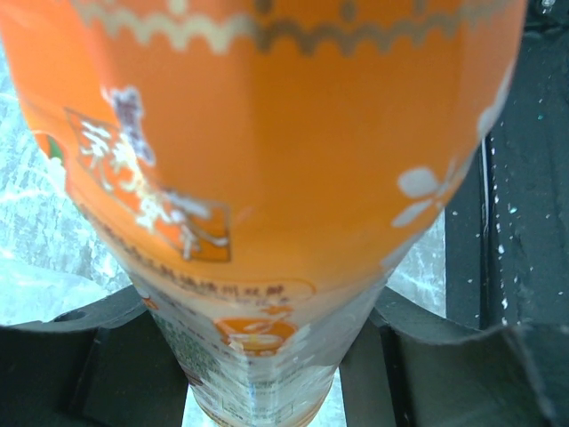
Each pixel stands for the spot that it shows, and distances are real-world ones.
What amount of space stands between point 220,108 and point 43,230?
0.390m

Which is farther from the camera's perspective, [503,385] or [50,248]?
[50,248]

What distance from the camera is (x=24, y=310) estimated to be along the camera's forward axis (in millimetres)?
321

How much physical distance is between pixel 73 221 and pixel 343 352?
13.35 inches

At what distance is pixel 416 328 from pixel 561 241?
24.2cm

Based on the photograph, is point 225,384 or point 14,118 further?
point 14,118

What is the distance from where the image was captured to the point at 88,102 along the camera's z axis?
41mm

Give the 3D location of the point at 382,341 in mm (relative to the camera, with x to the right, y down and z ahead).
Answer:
(20, 26, 71)

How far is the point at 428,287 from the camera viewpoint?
254 millimetres

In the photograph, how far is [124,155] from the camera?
4.3 centimetres

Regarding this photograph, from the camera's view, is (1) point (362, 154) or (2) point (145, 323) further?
(2) point (145, 323)

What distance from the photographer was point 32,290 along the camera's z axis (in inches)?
12.87

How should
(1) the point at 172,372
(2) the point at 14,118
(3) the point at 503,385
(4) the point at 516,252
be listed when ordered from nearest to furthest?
(3) the point at 503,385, (1) the point at 172,372, (4) the point at 516,252, (2) the point at 14,118

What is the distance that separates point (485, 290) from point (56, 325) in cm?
26.8

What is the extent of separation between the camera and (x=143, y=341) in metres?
0.081

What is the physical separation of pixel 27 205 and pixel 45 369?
0.395 metres

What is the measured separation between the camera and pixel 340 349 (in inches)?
3.39

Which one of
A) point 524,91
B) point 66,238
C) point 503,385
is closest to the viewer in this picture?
point 503,385

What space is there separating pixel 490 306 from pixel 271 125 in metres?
0.265

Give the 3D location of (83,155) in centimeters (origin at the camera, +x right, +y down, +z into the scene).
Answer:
(-2.7, -0.8, 4.6)

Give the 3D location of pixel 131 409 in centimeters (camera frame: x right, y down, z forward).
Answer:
(-3.4, 4.4, 7.8)

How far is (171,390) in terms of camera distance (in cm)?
10.1

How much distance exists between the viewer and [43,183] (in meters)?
0.369
